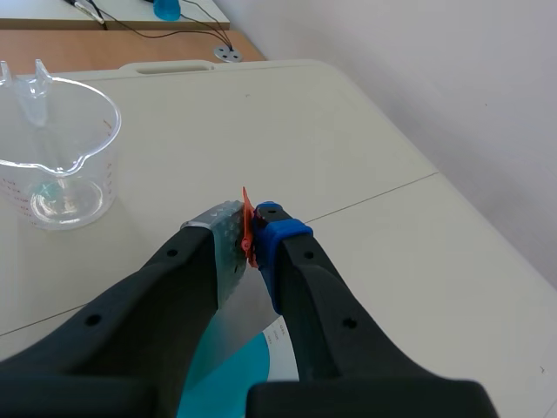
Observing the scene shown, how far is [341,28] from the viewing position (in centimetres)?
70.2

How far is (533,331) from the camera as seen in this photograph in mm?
342

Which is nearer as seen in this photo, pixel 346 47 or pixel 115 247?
pixel 115 247

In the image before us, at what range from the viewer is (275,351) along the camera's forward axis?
223 millimetres

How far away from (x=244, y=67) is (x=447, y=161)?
0.39 meters

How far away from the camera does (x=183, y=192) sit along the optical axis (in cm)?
32.4

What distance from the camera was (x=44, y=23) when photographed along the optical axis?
0.74 metres

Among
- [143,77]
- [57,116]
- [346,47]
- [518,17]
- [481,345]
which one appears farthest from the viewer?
[346,47]

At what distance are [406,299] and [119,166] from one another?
300mm

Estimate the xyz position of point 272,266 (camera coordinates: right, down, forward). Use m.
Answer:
(-0.003, 0.018, 0.105)

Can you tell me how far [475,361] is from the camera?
30.2 centimetres

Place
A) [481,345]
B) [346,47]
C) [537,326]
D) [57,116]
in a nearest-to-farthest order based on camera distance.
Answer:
[57,116] → [481,345] → [537,326] → [346,47]

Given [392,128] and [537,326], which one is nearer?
[537,326]

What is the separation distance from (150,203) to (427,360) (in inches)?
11.00

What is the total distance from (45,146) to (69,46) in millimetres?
601

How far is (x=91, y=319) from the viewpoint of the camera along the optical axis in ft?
0.21

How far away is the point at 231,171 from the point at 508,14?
450mm

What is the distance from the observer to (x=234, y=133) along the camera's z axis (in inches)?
15.51

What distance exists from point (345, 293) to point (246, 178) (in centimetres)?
29.2

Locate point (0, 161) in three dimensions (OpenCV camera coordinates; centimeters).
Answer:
(-16.1, -2.6, 19.1)

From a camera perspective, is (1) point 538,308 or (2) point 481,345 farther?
(1) point 538,308

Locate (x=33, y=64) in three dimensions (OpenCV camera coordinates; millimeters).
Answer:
(-493, -280, 661)

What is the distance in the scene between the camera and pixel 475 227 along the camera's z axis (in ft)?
1.36
